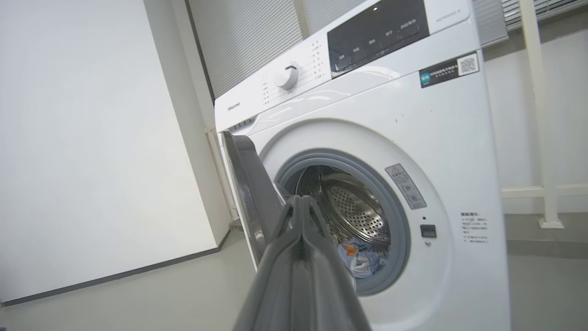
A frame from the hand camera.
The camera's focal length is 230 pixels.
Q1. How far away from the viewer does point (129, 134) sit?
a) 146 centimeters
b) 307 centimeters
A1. a

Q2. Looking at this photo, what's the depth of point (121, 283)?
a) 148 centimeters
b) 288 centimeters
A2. a

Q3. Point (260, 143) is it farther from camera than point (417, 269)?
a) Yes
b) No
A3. a

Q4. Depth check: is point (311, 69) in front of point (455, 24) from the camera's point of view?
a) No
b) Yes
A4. a

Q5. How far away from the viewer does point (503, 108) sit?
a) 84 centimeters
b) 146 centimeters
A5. a

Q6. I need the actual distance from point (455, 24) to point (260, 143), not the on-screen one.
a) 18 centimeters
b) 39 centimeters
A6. b

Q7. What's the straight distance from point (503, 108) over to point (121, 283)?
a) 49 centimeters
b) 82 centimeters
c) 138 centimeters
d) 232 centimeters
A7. d

